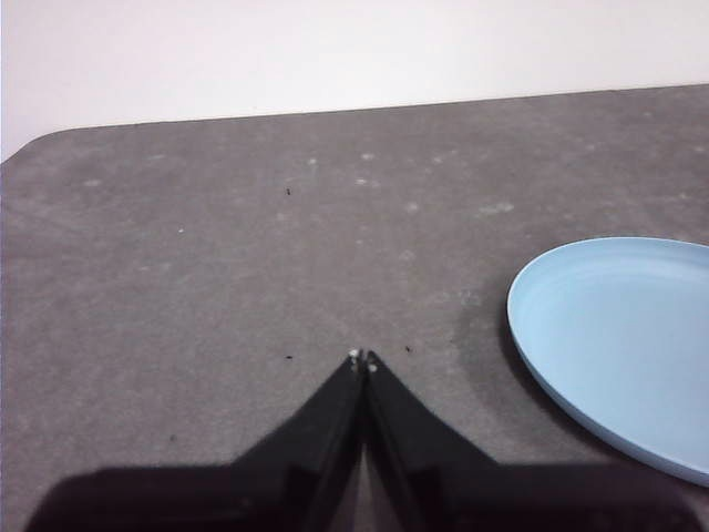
**Which of the two, the table at x=221, y=256 or the surface at x=554, y=184, is further from the camera?**
surface at x=554, y=184

**Which of the two, the surface at x=473, y=72 or the surface at x=114, y=252, is further from the camera?**
surface at x=473, y=72

**Which of the two, the surface at x=583, y=325 or the surface at x=137, y=39, is further from the camera?**
surface at x=137, y=39

